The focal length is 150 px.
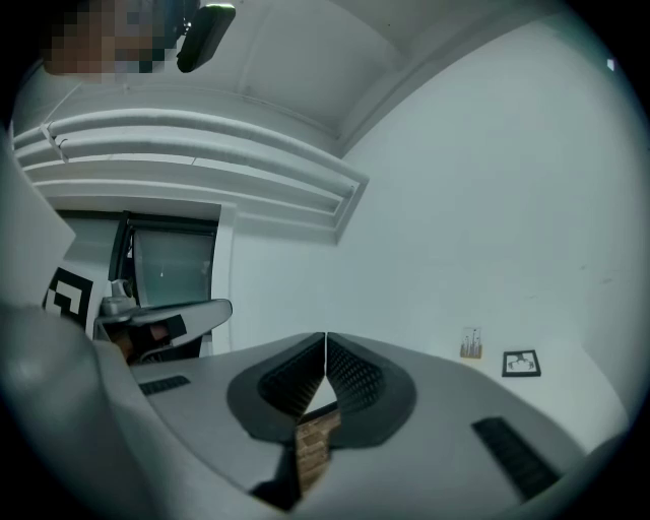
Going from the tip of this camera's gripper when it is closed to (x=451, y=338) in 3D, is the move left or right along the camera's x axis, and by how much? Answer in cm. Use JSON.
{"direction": "right", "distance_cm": 63.5}

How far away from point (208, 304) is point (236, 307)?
92.4 centimetres

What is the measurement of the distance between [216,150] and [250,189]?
0.400 metres

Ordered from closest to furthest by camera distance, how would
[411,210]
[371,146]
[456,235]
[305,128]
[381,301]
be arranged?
1. [456,235]
2. [411,210]
3. [381,301]
4. [371,146]
5. [305,128]

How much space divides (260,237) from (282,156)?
70.3 centimetres

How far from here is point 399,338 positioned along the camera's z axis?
32.70 inches

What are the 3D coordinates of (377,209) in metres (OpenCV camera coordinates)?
(0.378, -0.352, 1.057)

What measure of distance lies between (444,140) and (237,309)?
5.375 feet

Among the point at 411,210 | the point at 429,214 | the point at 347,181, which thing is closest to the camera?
the point at 429,214

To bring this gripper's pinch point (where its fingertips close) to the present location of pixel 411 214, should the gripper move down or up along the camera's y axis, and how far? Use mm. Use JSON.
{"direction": "up", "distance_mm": 311}

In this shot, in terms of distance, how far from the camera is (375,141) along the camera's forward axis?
107.0 centimetres

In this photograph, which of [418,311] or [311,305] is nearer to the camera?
[418,311]

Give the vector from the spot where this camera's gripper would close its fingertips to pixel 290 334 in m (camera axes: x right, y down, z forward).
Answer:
(-0.251, 0.520, 0.948)

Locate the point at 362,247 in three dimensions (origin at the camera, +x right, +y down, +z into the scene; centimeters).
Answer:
(28.4, -8.2, 116.5)

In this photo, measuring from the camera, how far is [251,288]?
96.7cm

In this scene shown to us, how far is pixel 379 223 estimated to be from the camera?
1.036 meters

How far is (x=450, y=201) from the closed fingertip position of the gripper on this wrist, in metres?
0.907

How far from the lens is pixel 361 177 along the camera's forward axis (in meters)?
1.092

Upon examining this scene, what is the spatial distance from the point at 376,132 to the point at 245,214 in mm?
1274

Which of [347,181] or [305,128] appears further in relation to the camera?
[305,128]

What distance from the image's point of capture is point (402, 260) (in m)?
0.870

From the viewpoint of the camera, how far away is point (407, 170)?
2.760 feet

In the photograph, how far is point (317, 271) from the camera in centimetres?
129.2

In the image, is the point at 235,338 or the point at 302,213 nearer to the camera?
the point at 235,338

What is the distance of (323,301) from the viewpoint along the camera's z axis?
1.260 m

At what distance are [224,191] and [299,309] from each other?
1067 mm

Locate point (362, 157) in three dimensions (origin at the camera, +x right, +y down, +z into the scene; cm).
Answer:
(32.5, -89.0, 120.0)
